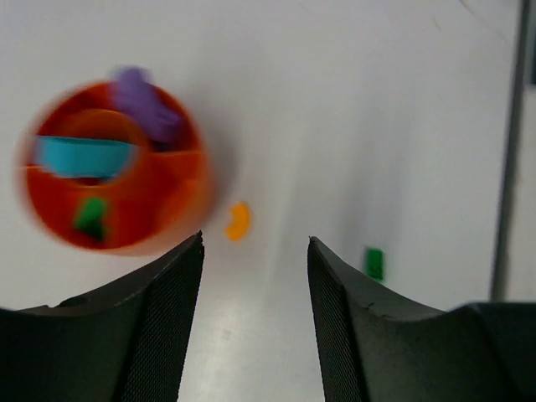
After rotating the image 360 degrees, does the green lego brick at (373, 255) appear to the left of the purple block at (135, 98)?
no
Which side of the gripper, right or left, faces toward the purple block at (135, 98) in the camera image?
left
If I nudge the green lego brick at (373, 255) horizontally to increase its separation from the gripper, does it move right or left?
right
